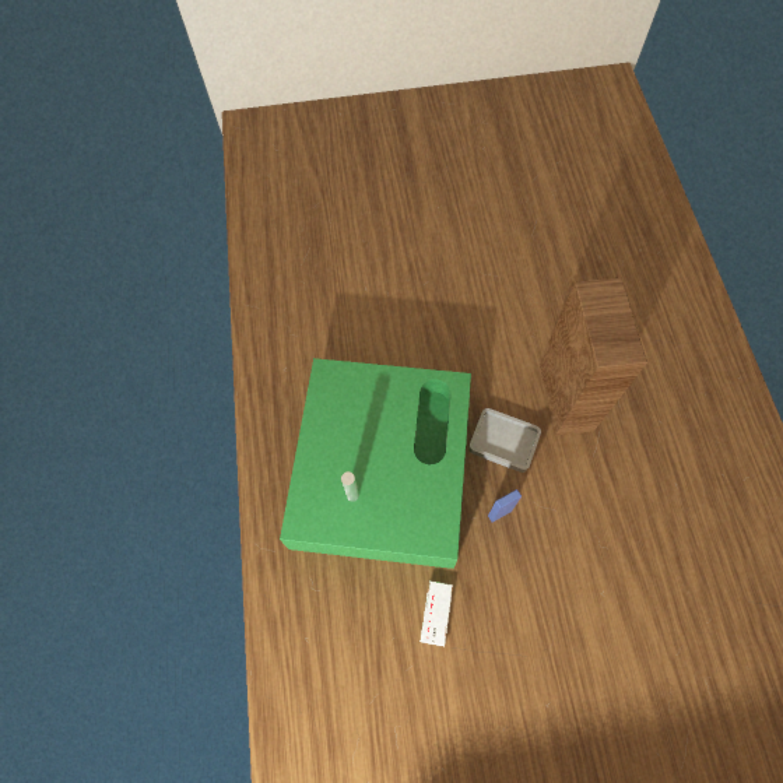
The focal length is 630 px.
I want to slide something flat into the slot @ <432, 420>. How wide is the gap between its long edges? 34 mm
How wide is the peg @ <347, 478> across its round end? 12 mm
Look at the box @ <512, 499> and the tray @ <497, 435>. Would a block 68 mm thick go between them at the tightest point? No
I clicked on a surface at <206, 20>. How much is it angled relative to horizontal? 90 degrees
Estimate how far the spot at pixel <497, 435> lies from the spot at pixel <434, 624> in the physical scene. 215 mm
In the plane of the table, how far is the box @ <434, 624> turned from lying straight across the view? 80 degrees
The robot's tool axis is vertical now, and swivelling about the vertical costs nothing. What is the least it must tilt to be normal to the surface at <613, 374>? 90 degrees
